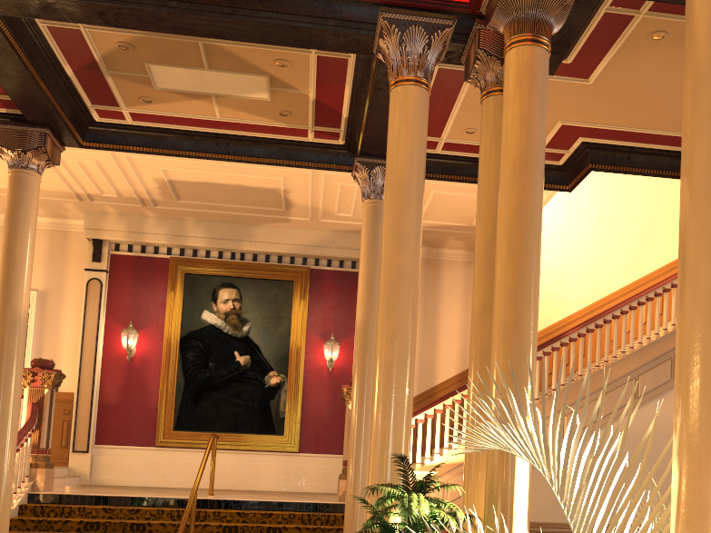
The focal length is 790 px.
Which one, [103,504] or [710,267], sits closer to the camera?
[710,267]

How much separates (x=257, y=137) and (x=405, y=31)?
3891mm

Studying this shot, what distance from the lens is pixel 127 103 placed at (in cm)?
1009

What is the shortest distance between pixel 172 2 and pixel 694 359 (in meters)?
7.10

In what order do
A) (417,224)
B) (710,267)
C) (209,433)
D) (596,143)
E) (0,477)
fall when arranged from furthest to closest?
(209,433) > (596,143) > (0,477) > (417,224) > (710,267)

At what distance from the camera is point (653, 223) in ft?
52.6

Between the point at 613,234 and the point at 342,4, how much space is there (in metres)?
10.0

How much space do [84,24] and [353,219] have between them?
22.6 ft

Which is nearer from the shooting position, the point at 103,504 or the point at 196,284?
the point at 103,504

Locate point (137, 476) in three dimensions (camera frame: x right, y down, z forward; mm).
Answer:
(-3840, 3715, 13933)

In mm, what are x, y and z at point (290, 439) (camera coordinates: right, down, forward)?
(-1168, 3145, 14227)

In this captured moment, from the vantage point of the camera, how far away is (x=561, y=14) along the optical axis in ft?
21.5

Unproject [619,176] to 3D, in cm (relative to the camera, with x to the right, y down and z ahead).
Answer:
(532, -181, 1623)

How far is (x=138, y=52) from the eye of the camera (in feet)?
29.1

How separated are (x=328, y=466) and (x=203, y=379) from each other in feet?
9.10

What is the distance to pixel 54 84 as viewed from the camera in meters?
9.44

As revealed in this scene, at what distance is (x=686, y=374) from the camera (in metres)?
1.14

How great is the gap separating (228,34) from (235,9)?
32 cm

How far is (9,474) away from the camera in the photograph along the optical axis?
30.5 ft

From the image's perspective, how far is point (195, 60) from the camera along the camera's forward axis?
896 cm

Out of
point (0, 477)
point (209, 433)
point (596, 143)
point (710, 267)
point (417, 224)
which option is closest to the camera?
point (710, 267)

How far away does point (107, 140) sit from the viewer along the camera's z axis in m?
10.7

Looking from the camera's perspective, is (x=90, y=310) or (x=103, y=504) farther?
(x=90, y=310)
